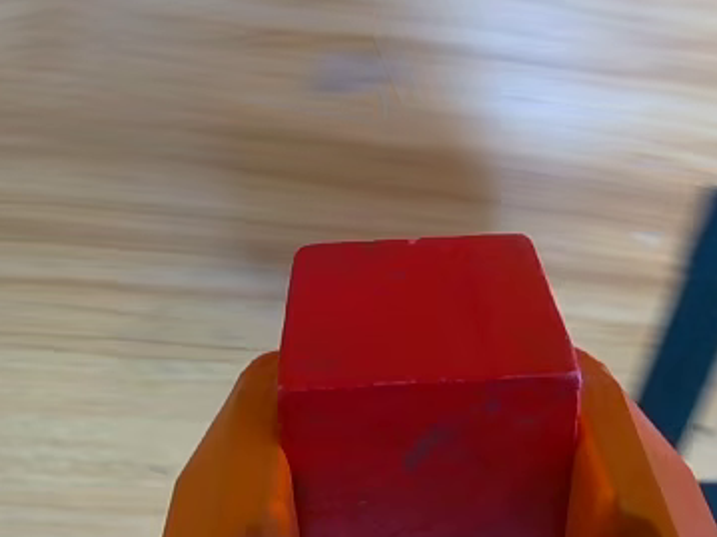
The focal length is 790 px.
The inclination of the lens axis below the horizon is 61 deg.
